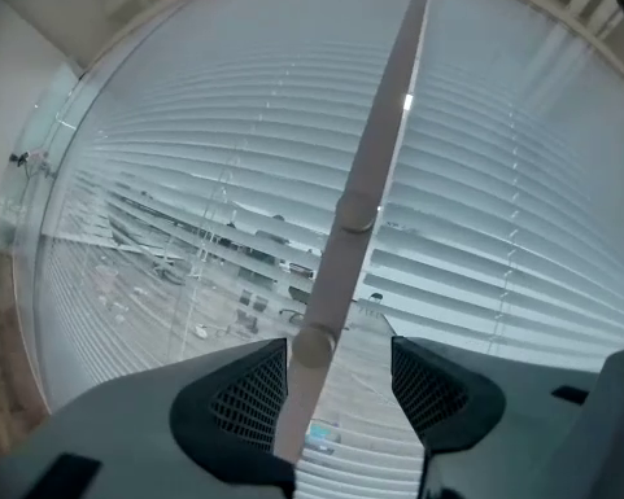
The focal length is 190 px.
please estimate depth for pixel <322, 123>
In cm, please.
Approximately 21.0 cm
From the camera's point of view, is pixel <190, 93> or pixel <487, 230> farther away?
Pixel <190, 93>
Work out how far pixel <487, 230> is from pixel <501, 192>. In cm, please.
Approximately 5.2 cm
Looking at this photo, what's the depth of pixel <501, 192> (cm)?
Approximately 15.6 cm
